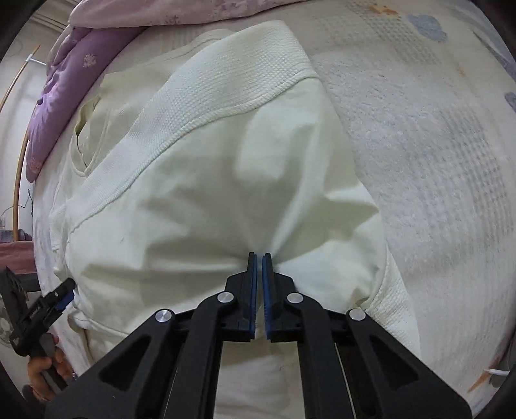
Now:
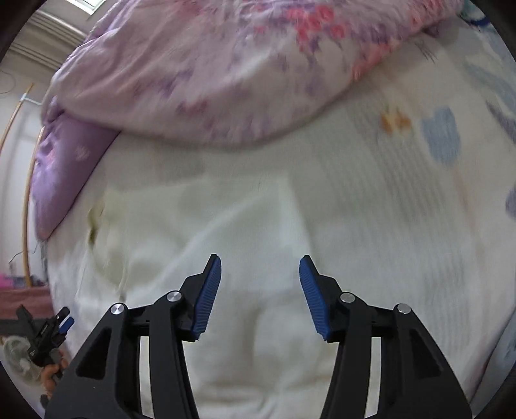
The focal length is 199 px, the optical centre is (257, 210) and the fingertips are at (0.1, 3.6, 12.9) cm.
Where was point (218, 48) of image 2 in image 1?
out of view
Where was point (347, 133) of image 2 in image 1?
[339, 9]
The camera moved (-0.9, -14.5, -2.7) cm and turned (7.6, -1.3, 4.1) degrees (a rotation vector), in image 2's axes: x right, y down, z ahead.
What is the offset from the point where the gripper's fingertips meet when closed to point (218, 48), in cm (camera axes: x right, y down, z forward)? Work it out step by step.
In image 1: out of view, so can't triangulate
Depth ≈ 18.3 cm
Right of the camera ≈ -4.9 cm
Down from the camera ≈ -20.2 cm
From the fingertips = (right, down, depth) - fingertips = (-4.9, -20.2, 18.3) - (0.1, 3.6, 12.9) = (-5.0, -23.8, 5.4) cm
Between the fingers? no
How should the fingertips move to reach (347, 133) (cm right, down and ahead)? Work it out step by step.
In image 1: (339, 9)
Lens distortion: too large to triangulate
Depth ≈ 17.7 cm
Right of the camera ≈ 9.1 cm
Down from the camera ≈ -7.8 cm
From the fingertips = (right, down, depth) - fingertips = (9.1, -7.8, 17.7) - (0.1, 3.6, 12.9) = (9.0, -11.4, 4.8) cm
Between the fingers? no
